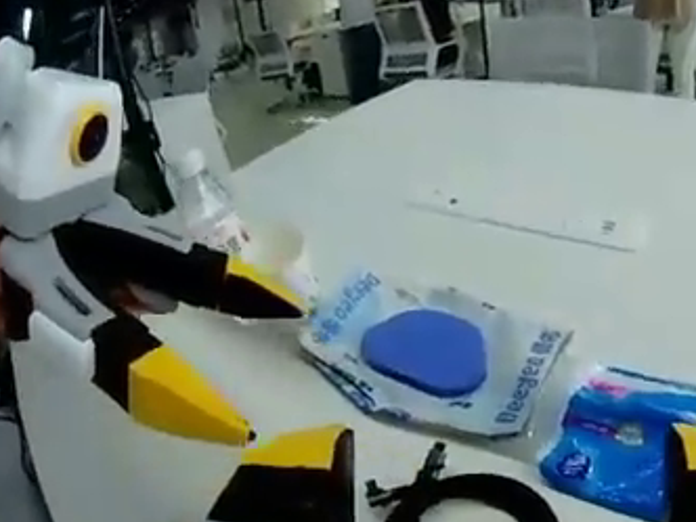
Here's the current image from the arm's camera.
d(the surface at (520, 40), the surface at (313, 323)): 1008 mm.
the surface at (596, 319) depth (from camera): 325 mm.
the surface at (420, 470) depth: 260 mm.
